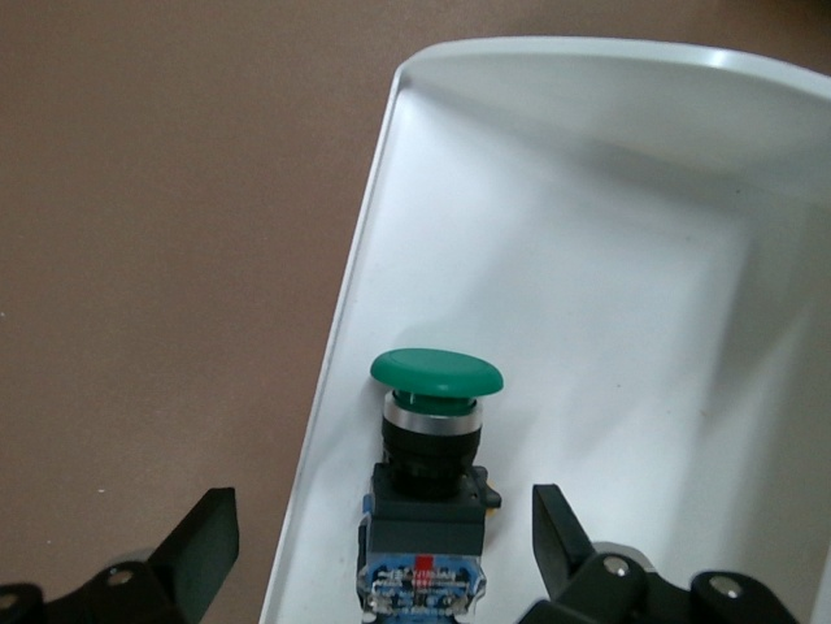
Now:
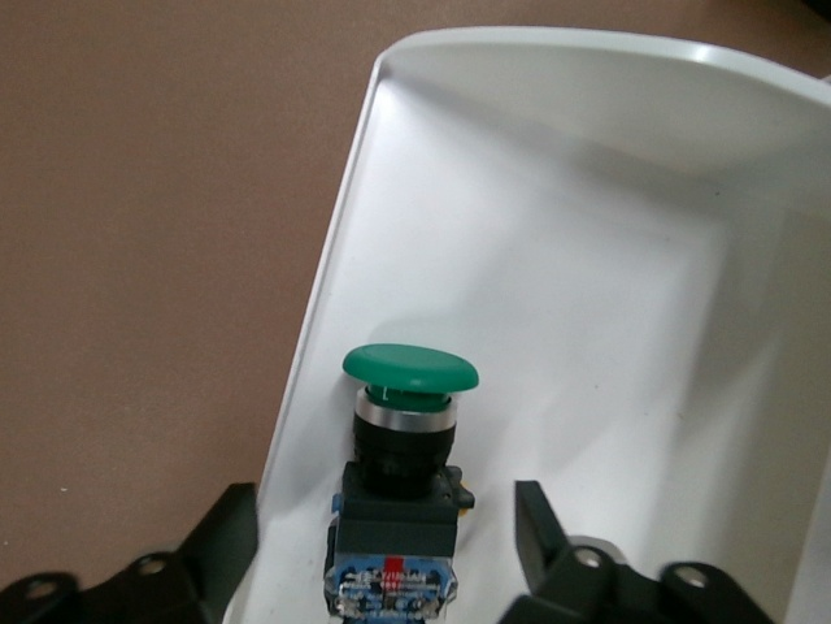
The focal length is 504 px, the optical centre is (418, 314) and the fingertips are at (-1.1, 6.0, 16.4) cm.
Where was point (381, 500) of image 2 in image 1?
[410, 501]
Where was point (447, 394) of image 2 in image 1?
[472, 398]
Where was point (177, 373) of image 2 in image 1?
[206, 377]
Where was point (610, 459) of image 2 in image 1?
[633, 458]
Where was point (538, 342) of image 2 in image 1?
[560, 343]
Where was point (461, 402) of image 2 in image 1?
[486, 404]
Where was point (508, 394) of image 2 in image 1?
[530, 394]
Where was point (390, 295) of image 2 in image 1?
[413, 300]
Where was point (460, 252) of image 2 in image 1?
[481, 257]
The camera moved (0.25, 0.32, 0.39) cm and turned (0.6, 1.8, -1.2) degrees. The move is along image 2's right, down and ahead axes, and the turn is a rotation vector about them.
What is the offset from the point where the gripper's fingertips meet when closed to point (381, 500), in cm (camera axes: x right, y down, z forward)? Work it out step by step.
Match in image 1: (410, 501)
Lens distortion: small
With the camera's turn undone = (410, 501) rotated by (-0.6, -1.8, 1.2) degrees = (390, 507)
Shift in x = 390 − 381 = 9 px, too small to triangulate
Depth ≈ 13.9 cm
Right of the camera = (x − centre x) × depth / focal length = (381 − 418) × 13.9 / 504 = -1.0 cm
Down from the camera = (y − centre y) × depth / focal length = (500 − 314) × 13.9 / 504 = 5.1 cm
From the fingertips = (right, down, depth) − fingertips = (-1.0, 5.1, 13.9) − (-1.1, 6.0, 16.4) = (0.1, -0.9, -2.5) cm
Between the fingers? maybe
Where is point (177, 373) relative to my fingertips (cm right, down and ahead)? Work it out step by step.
Match in image 1: (206, 377)
Lens distortion: small
With the camera's turn undone = (206, 377) rotated by (-0.6, -1.8, 1.2) degrees = (185, 379)
Shift in x = 185 − 177 = 8 px, too small to triangulate
Depth ≈ 24.1 cm
Right of the camera = (x − centre x) × depth / focal length = (177 − 418) × 24.1 / 504 = -11.5 cm
Down from the camera = (y − centre y) × depth / focal length = (373 − 314) × 24.1 / 504 = 2.8 cm
From the fingertips = (right, down, depth) − fingertips = (-11.5, 2.8, 24.1) − (-1.1, 6.0, 16.4) = (-10.4, -3.2, 7.7) cm
Between the fingers? no
